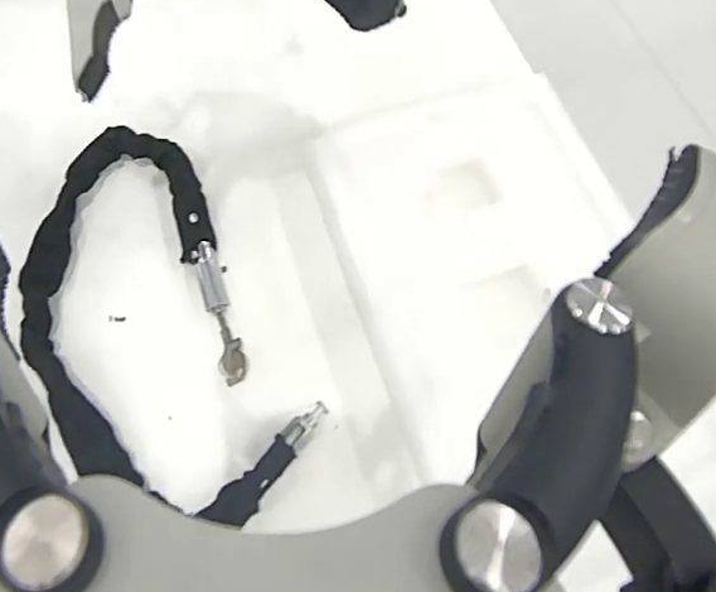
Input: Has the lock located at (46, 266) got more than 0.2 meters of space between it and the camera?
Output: yes
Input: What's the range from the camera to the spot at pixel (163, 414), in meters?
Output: 0.434
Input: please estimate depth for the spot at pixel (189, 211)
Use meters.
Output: 0.446
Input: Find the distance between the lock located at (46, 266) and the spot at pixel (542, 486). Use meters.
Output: 0.432
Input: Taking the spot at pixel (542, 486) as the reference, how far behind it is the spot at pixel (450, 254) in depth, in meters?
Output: 0.375
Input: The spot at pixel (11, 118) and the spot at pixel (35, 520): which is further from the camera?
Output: spot at pixel (11, 118)
